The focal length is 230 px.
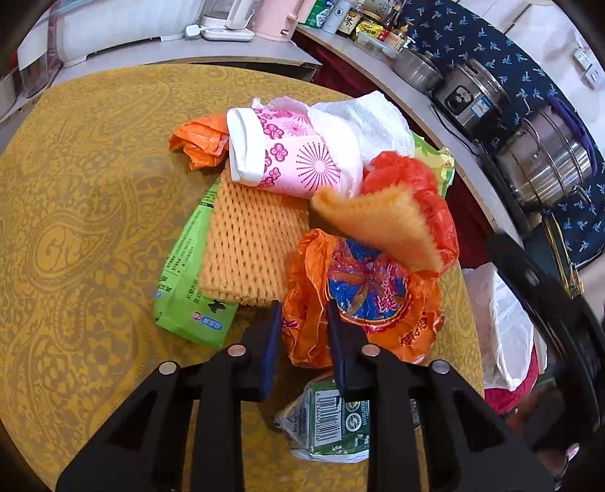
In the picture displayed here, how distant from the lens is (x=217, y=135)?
0.476ft

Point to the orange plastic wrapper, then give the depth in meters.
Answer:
(363, 299), 0.122 meters

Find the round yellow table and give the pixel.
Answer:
[76, 227]

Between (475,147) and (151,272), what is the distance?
94.7cm

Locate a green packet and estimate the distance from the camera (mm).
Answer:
(189,299), 116 mm

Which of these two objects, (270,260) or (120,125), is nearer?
(270,260)

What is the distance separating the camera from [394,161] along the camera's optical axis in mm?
131

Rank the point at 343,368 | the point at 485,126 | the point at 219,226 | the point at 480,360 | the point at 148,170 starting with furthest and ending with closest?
the point at 485,126 > the point at 480,360 > the point at 148,170 > the point at 219,226 > the point at 343,368

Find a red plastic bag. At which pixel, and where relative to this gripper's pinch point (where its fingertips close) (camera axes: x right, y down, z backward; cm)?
[427, 189], offset (7.9, -7.0, 0.1)

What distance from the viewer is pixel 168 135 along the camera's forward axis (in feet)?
0.605

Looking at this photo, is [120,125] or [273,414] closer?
[273,414]

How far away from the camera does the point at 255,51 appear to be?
0.412 metres

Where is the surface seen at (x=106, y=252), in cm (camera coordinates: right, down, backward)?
(-14.3, 0.5, -12.4)

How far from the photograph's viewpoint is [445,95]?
1.828ft

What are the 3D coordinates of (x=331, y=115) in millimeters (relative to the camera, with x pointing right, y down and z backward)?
(21, -97, -155)

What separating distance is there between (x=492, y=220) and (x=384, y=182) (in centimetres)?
43.5

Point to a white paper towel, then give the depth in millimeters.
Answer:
[367, 125], 205 millimeters

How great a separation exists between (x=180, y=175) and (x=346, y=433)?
0.222m

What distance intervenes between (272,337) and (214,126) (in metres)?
0.145

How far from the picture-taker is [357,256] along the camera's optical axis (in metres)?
0.129

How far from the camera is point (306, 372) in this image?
0.148 meters

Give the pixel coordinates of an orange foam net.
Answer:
(250,246)

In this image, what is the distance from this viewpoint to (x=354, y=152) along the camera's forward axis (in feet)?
0.492
